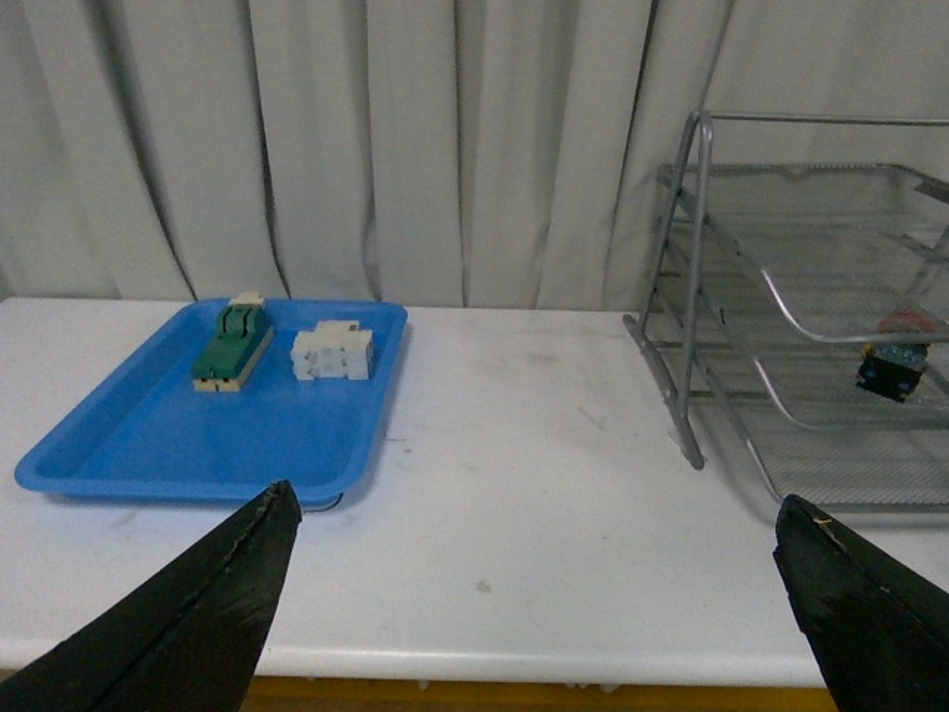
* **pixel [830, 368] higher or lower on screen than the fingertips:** higher
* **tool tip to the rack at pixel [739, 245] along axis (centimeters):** 33.0
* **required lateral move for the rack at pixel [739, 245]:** right
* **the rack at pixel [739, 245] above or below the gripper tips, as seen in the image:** above
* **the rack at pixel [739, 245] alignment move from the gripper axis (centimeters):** right by 18.1, down by 6.8
